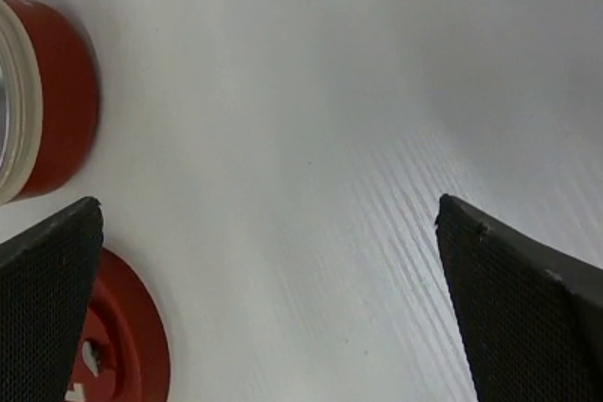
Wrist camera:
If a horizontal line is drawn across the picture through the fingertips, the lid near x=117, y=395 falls below it.
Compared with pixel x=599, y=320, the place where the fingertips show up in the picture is higher.
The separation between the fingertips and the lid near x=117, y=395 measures 21.9cm.
